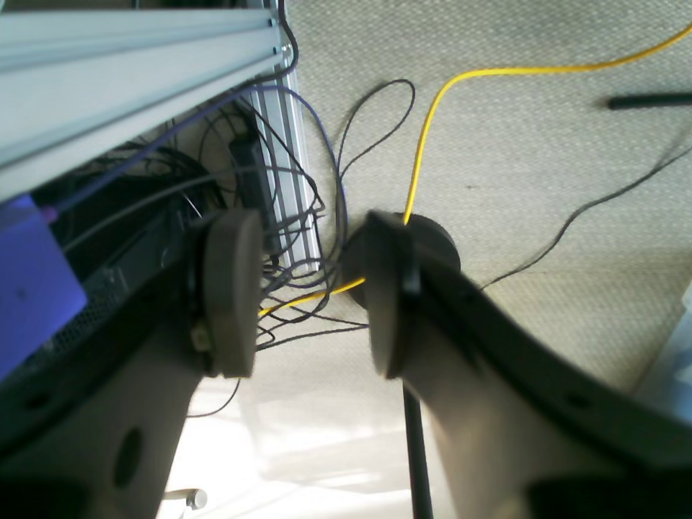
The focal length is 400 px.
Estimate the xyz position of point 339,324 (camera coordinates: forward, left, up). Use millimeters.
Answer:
(852, 17, -139)

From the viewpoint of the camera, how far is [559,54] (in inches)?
22.27

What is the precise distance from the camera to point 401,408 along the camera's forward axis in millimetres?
1002

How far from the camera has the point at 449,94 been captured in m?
0.596

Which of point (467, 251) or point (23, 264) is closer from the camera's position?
point (23, 264)

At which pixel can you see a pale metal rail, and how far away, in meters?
(28, 80), 0.139 meters

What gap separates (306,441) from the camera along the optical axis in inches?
43.28

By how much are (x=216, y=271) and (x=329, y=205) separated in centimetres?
61.4

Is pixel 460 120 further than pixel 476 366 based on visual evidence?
Yes

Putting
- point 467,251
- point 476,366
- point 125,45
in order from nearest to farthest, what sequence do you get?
point 476,366 < point 125,45 < point 467,251

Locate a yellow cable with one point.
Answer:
[424, 136]

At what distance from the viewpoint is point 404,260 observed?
3.64 inches

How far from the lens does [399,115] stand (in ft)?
2.013

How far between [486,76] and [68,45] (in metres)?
0.557

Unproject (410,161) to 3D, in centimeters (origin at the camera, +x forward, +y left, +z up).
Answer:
(65.3, -10.2, 15.8)

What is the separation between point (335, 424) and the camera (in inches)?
41.35

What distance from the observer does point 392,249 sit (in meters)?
0.097

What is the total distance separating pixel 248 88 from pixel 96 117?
0.416 m

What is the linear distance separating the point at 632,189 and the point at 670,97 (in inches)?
5.43
